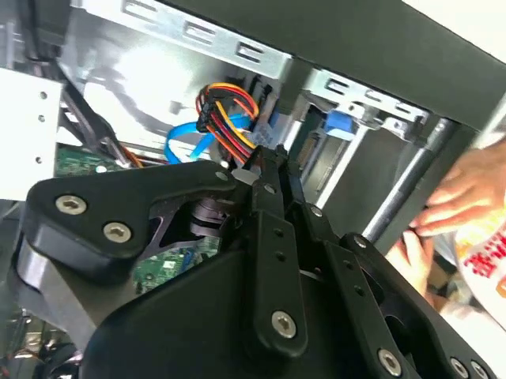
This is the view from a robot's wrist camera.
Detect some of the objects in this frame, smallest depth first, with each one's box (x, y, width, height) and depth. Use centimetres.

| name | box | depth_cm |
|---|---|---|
| multicolored wire bundle | [122, 146, 22, 22] | 24.5 |
| green circuit board | [55, 146, 69, 31] | 28.7 |
| green circuit board | [134, 249, 55, 46] | 39.0 |

